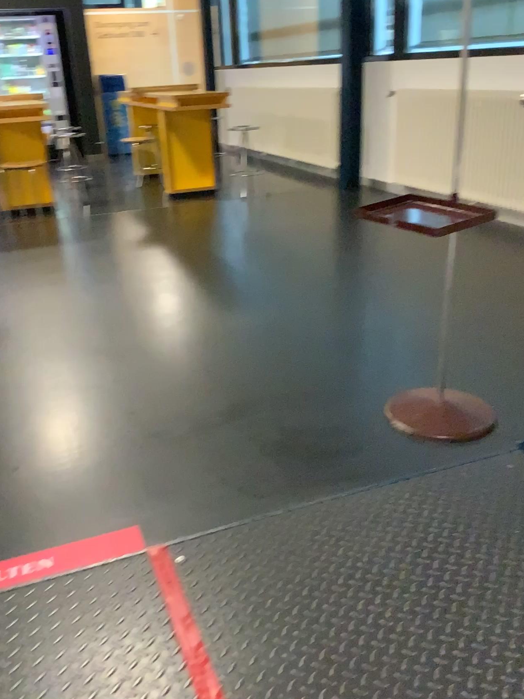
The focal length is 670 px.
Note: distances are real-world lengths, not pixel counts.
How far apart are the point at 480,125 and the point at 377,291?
1972 millimetres

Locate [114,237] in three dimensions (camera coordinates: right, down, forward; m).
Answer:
(-1.06, -0.80, 4.74)

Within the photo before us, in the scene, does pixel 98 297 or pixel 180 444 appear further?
pixel 98 297

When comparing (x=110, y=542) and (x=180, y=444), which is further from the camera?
(x=180, y=444)

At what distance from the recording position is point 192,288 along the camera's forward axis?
3.59 m

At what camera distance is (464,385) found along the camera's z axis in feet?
7.84

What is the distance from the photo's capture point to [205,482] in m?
1.91

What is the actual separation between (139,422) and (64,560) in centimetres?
69

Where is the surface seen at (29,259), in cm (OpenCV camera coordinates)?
(-152, -59, 433)

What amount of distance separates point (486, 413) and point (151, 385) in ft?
3.92

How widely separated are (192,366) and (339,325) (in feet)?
2.42

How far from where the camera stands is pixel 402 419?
2.16 m

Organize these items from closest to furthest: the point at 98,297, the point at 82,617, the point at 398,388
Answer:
the point at 82,617
the point at 398,388
the point at 98,297

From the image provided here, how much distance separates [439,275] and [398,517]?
215 cm

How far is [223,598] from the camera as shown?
1.48m

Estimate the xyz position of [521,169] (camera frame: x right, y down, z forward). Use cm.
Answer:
(167, -116, 433)

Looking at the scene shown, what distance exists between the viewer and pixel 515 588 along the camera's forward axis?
1.48m

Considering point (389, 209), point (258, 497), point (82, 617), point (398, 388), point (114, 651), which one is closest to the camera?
point (114, 651)

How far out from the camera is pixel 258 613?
1433 millimetres

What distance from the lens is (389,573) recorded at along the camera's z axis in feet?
5.04

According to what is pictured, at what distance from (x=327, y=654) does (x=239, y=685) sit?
0.61 feet

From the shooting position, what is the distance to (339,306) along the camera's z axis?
3.23m

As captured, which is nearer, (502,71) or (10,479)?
(10,479)
